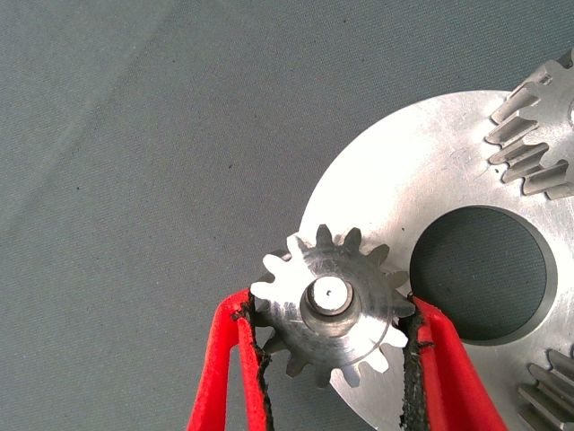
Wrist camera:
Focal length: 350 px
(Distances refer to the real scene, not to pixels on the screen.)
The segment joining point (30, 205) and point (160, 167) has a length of 6.7 cm.
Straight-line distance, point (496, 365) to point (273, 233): 9.4 cm.
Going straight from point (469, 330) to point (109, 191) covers 15.9 cm.
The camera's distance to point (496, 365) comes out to 12.1 cm.
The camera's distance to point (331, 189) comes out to 13.3 cm.
